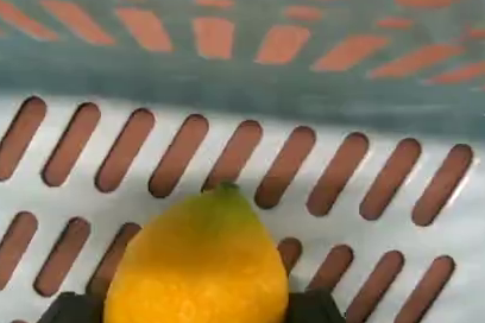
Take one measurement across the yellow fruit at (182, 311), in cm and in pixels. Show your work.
True size ≈ 4.9 cm
Opposite edges: (104, 308), (284, 316)
Size in pixels = √((284 − 104)² + (316 − 308)²) = 180 px
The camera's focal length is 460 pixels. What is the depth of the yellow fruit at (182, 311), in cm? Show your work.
Distance = focal length × true size ÷ size in pixels = 460 × 4.9 ÷ 180 = 12.5 cm
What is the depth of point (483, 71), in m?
0.13
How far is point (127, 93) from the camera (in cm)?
18.4
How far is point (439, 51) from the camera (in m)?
0.12
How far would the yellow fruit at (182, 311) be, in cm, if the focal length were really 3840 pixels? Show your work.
Distance = focal length × true size ÷ size in pixels = 3840 × 4.9 ÷ 180 = 104.5 cm
